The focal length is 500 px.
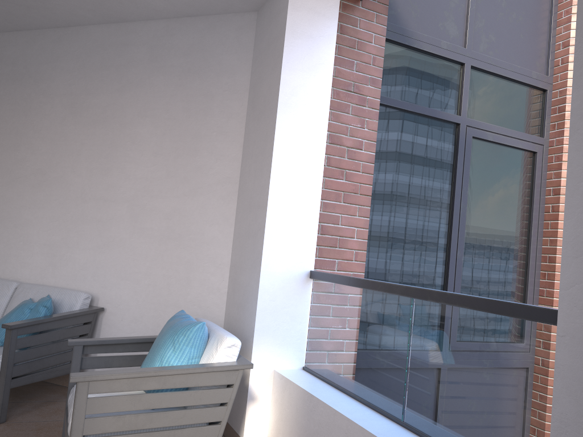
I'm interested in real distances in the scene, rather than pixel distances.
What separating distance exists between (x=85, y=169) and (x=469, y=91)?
10.3ft

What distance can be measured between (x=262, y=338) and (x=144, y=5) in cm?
256

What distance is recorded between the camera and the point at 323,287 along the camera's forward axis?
2977 millimetres

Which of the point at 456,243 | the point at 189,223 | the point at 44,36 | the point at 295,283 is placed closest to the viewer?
the point at 295,283

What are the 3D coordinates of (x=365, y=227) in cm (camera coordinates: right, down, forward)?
(48, 6, 329)

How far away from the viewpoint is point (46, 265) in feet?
13.4

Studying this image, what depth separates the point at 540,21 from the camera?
444 centimetres

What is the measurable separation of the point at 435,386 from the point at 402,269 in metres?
1.77

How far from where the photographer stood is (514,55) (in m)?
4.30

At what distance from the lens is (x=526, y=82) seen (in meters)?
4.32

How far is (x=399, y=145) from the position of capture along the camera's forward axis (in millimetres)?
3784

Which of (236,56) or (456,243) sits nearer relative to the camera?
(236,56)

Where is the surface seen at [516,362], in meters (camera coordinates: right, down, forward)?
(0.76, 0.49, 1.70)

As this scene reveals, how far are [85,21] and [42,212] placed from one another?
5.23 feet

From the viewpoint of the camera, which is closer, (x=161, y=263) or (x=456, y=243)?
(x=161, y=263)

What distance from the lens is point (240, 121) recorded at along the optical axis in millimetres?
3592

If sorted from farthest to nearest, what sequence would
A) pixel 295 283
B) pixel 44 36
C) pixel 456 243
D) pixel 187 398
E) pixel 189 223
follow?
pixel 44 36
pixel 456 243
pixel 189 223
pixel 295 283
pixel 187 398

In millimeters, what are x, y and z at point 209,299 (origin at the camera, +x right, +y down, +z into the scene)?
(-572, 568, 3534)

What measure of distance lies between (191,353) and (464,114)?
9.35 feet

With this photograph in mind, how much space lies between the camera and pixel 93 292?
3.89 metres

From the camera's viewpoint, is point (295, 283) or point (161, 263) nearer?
point (295, 283)

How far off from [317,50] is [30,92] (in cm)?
267

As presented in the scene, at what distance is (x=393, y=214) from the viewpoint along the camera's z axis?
3.75 m
